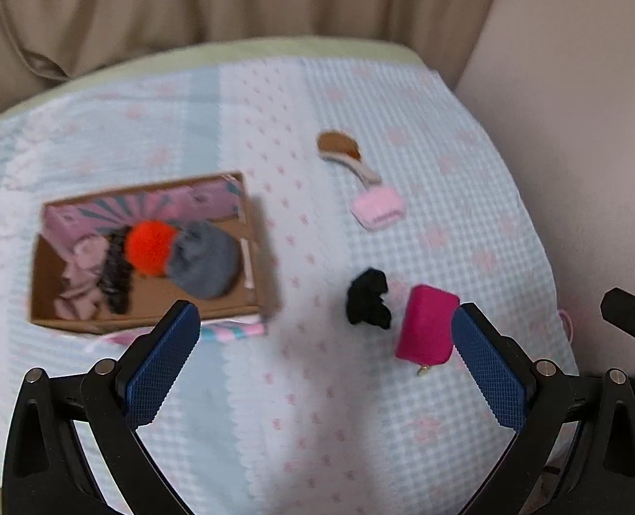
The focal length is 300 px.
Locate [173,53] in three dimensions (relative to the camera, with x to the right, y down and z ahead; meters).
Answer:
(-0.392, -0.525, 0.590)

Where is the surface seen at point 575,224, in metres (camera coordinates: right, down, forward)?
(0.552, -0.050, 0.465)

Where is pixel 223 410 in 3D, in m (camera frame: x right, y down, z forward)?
(-0.120, 0.199, 0.336)

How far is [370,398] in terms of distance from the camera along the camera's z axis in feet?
1.182

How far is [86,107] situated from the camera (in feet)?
1.609

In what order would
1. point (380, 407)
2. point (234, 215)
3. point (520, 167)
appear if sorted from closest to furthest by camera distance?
point (380, 407) < point (234, 215) < point (520, 167)

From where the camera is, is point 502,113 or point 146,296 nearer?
point 146,296

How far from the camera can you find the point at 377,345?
391 millimetres

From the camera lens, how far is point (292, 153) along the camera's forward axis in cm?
49.5

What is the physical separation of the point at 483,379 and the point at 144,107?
2.277 ft

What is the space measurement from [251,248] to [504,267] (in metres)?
0.415

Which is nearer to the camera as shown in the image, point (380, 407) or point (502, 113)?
point (380, 407)

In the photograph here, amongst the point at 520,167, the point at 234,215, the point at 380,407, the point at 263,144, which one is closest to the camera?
the point at 380,407

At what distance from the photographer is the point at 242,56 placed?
594 millimetres

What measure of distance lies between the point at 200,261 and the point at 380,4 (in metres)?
0.814

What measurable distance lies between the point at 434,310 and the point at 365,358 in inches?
4.43

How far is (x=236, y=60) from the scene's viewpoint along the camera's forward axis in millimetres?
580

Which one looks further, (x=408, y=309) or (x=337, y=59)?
(x=337, y=59)

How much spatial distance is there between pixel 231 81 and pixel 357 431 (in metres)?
0.679

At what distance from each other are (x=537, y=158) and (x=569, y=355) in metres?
0.450

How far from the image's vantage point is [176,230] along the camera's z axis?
0.377m

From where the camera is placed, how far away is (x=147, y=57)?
580 mm

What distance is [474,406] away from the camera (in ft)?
1.171
